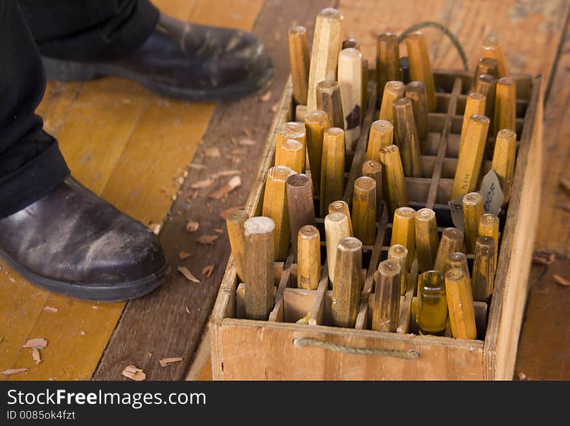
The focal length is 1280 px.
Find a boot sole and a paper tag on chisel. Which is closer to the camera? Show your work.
Boot sole: at (153, 84), depth ≈ 173.2 cm
Paper tag on chisel: at (488, 197), depth ≈ 126.9 cm
Depths: 126.9 < 173.2
Answer: paper tag on chisel
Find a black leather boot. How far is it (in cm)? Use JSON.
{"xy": [184, 62], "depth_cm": 171.3}
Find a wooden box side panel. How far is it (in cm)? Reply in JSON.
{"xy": [515, 248], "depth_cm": 124.5}
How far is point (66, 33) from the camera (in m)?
1.595
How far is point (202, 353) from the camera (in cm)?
134.7
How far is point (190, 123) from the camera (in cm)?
169.2
